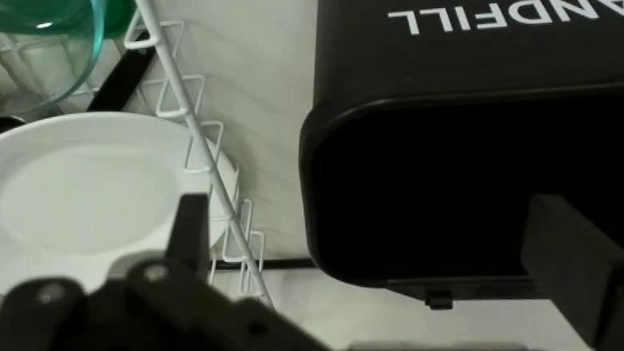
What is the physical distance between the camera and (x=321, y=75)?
0.251 meters

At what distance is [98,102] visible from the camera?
1.311 ft

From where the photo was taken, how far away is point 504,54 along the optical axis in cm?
23.1

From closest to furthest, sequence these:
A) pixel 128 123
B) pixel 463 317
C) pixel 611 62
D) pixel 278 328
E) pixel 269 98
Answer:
pixel 278 328 < pixel 611 62 < pixel 128 123 < pixel 269 98 < pixel 463 317

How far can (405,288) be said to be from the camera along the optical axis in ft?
1.065

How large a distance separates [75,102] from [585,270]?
0.362 meters

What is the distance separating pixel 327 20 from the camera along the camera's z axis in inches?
11.01

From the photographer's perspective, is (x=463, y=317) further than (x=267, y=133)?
Yes

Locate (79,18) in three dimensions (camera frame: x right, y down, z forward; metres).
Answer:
(-0.139, -0.094, 0.337)

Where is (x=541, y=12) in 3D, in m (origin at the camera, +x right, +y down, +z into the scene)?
(0.095, -0.068, 0.252)

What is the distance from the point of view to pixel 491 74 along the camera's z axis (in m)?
0.222

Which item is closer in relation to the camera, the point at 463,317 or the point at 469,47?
the point at 469,47

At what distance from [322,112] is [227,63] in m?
0.182

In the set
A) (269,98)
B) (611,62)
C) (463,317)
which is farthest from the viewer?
(463,317)

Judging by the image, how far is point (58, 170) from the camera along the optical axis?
15.72 inches

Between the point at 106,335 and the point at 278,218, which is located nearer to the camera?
the point at 106,335

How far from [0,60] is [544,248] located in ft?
1.161

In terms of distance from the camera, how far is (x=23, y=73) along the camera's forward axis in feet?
1.248

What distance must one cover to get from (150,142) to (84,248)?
0.133 metres

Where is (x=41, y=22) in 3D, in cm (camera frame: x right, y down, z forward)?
(-16.3, -9.2, 33.6)

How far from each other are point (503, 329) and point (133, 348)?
46.0 centimetres

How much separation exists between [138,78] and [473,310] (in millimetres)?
340

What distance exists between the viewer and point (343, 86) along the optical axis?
9.16 inches
